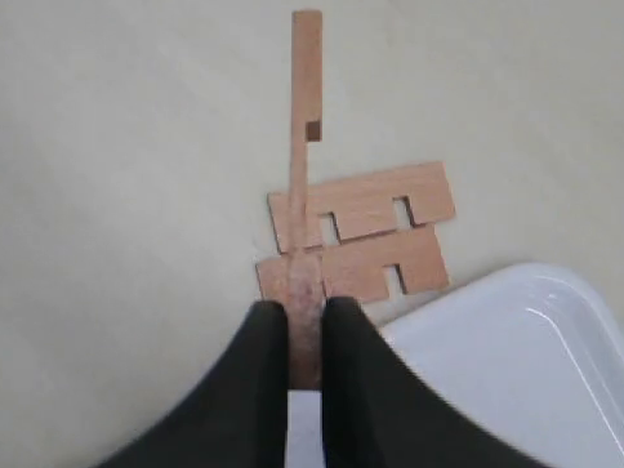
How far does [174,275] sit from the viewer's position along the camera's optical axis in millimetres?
246

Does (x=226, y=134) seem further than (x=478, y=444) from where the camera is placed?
Yes

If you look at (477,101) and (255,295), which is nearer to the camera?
(255,295)

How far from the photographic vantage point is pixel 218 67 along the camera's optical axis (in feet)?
0.857

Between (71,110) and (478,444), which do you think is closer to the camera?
(478,444)

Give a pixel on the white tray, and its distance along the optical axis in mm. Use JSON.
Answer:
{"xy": [539, 353], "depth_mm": 262}

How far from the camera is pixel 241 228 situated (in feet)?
0.828

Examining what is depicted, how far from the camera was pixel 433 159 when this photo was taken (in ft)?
0.878

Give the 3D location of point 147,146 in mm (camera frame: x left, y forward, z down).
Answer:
(66, 252, -35)

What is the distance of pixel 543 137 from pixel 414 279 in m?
0.085

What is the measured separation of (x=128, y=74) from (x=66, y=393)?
0.127m

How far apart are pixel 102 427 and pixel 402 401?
183mm

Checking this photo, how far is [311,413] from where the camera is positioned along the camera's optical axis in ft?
0.803

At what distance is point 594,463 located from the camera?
0.847 ft

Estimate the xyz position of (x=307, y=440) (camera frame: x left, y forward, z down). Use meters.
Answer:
(0.002, 0.243, 0.077)

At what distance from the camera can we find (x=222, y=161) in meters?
0.255

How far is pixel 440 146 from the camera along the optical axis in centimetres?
26.9

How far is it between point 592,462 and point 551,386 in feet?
0.103
